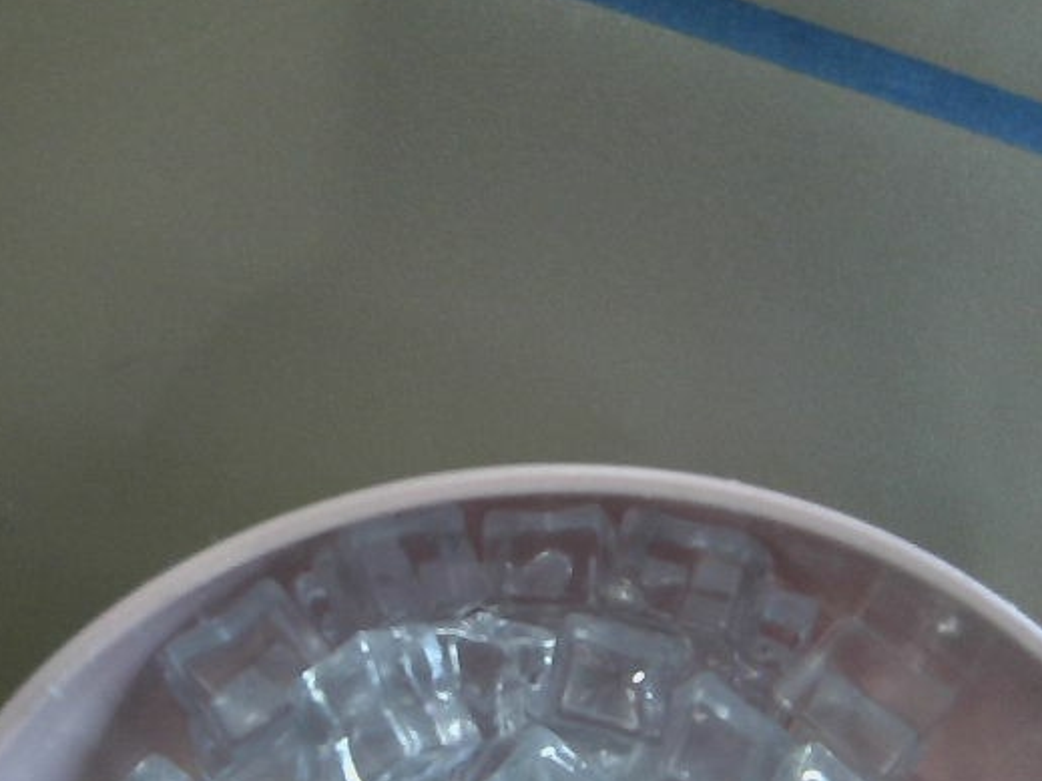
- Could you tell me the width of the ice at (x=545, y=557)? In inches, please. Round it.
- 1 inch.
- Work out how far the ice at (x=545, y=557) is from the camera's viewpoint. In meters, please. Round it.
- 0.17 meters.
